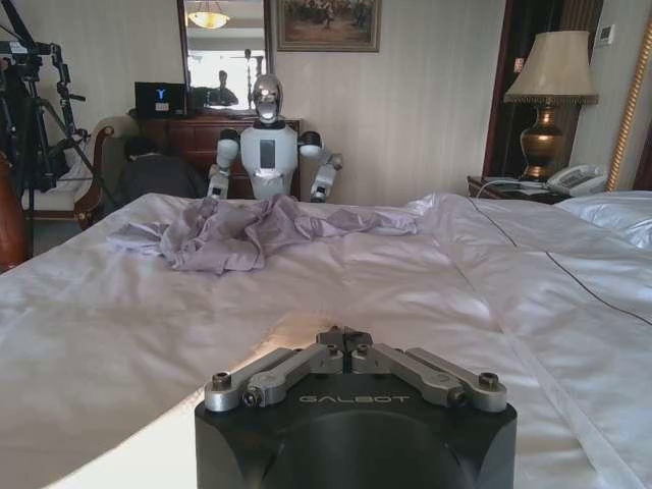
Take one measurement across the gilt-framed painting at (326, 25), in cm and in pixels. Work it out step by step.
True span ≈ 80.0 cm
Edges: (276, 25), (379, 25)
Apparent span = 379 - 276 = 103 px
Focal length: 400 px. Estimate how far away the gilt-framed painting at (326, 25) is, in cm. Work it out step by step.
Distance = focal length * true span / apparent span = 400 * 80.0 / 103 = 310.7 cm
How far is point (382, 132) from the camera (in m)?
3.372
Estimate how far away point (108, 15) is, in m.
3.048
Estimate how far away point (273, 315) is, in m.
0.709
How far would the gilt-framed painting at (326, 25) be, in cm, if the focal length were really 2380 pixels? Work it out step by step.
Distance = focal length * true span / apparent span = 2380 * 80.0 / 103 = 1848.5 cm
